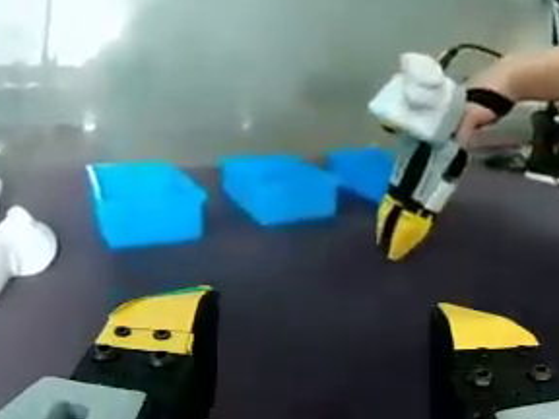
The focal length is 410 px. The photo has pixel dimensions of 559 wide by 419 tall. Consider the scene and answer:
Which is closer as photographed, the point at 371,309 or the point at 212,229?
the point at 371,309

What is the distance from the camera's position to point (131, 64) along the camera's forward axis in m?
0.673

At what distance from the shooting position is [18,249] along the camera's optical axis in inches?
12.79

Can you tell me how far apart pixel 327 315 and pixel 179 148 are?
53.5cm

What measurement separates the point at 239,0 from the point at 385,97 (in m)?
0.488

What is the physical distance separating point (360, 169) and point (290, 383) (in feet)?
1.421

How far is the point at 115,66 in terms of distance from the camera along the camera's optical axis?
66.3 cm

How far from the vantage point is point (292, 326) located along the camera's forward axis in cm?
31.2

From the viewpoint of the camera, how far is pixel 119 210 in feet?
1.317

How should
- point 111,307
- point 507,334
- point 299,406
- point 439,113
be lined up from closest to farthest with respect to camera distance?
1. point 507,334
2. point 299,406
3. point 111,307
4. point 439,113

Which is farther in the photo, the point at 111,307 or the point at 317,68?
the point at 317,68

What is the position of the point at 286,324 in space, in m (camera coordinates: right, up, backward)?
(0.004, -0.091, -0.314)

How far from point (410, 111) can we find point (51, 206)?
466 mm

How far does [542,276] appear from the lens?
366mm

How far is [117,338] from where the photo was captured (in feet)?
0.299

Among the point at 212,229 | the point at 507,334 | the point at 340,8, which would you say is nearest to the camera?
the point at 507,334

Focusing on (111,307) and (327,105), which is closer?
(111,307)

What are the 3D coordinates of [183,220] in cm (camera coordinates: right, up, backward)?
(-10.4, -1.4, -44.2)

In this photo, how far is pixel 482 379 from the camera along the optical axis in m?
0.074

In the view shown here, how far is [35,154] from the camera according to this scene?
2.133 ft

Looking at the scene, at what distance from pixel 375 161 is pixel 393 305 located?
0.426 meters

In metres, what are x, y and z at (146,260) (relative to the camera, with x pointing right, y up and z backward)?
(-0.133, -0.055, -0.399)

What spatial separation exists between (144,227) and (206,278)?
95 mm
